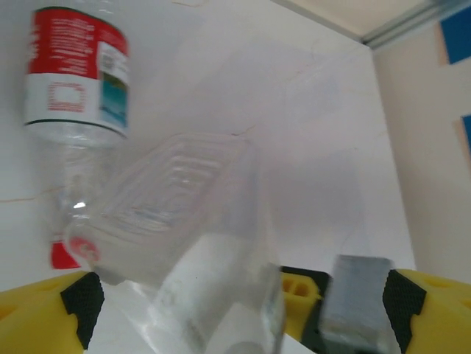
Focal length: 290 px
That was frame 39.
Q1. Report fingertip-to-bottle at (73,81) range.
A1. 193 millimetres

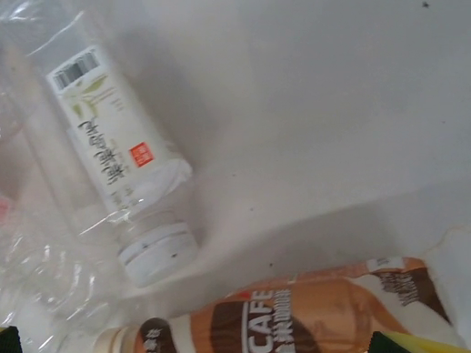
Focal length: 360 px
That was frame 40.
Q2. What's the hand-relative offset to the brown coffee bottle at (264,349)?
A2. 28 millimetres right, 38 millimetres down, 34 millimetres forward

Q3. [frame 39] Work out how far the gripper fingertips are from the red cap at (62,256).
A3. 163 millimetres

